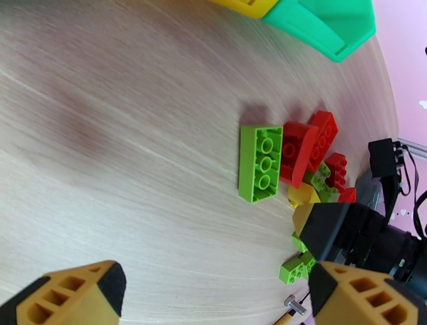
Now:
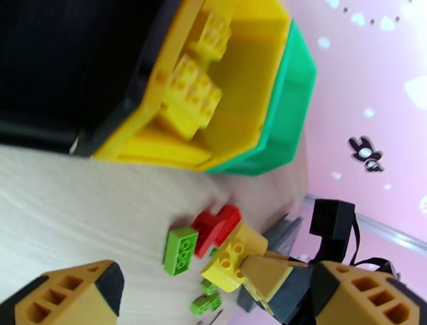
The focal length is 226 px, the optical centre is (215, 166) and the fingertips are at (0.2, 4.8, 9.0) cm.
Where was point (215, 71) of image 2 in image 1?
out of view
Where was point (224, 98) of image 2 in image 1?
out of view
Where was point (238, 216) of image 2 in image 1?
[334, 126]
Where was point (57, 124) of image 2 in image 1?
out of view
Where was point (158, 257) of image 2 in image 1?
[231, 178]
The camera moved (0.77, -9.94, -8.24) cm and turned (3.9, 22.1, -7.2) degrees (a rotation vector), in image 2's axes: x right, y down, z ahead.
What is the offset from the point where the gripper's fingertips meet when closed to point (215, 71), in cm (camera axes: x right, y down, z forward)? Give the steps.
In image 1: out of view, so can't triangulate
Depth ~ 21.7 cm
Right of the camera ~ 0.1 cm
Down from the camera ~ -9.8 cm
From the fingertips = (right, down, depth) - fingertips = (0.1, -9.8, 21.7) - (0.2, 4.8, 9.0) = (-0.1, -14.6, 12.7) cm
Between the fingers? no
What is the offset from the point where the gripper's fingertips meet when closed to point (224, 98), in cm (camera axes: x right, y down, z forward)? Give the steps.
In image 1: out of view, so can't triangulate
Depth ~ 20.8 cm
Right of the camera ~ 0.9 cm
Down from the camera ~ -6.4 cm
From the fingertips = (right, down, depth) - fingertips = (0.9, -6.4, 20.8) - (0.2, 4.8, 9.0) = (0.7, -11.2, 11.8) cm
Between the fingers? no
